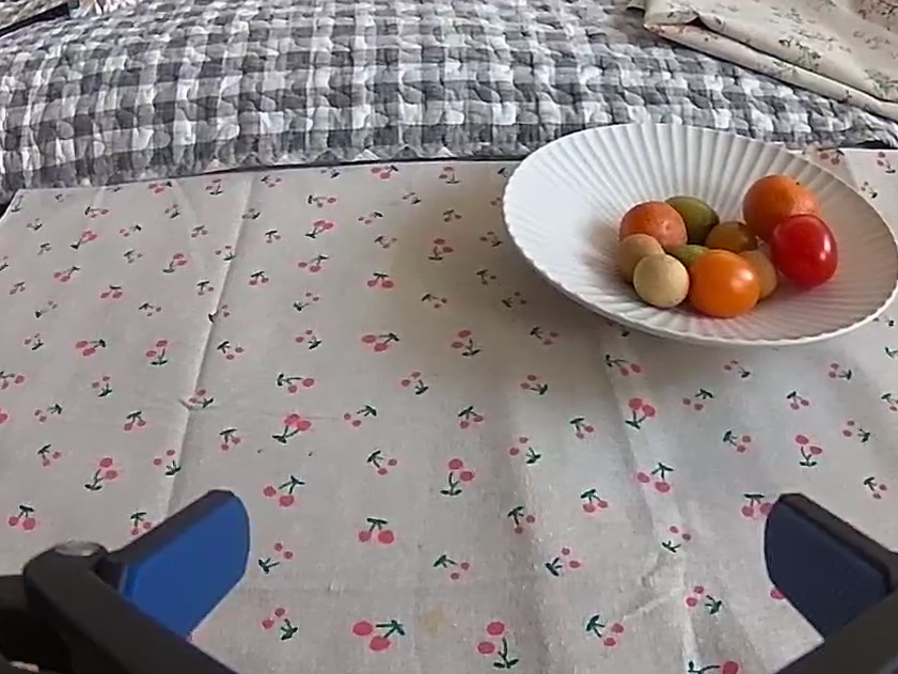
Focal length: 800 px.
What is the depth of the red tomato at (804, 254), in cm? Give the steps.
True size ~ 3.7 cm
Edges: (792, 217), (815, 286)
Size in pixels = sqrt((815 - 792)**2 + (286 - 217)**2) = 73 px
Depth = focal length * true size / size in pixels = 800 * 3.7 / 73 = 40.5 cm
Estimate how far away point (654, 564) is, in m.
0.284
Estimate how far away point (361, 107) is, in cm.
51.2
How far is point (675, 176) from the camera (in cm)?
47.5
